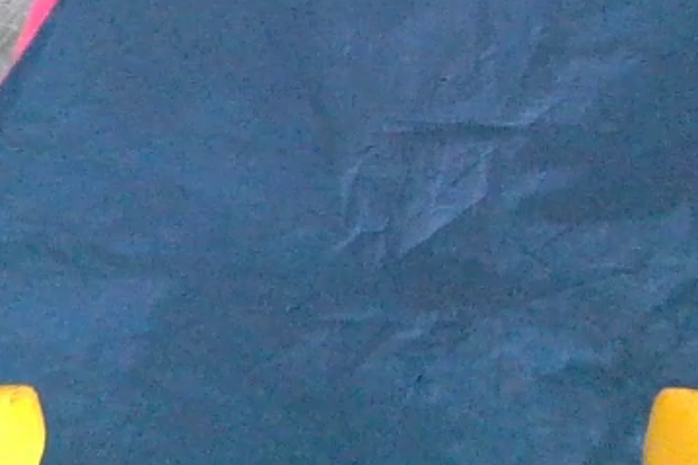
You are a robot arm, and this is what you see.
To center the dark blue napkin at pixel column 446, row 121 on the gripper's axis, what sideways and vertical motion is required? Give it in m. 0.021 to the right, 0.006 up
How much approach distance remains between the fingertips and the dark blue napkin at pixel column 446, row 121? Give it in m. Leave out the unit. 0.076
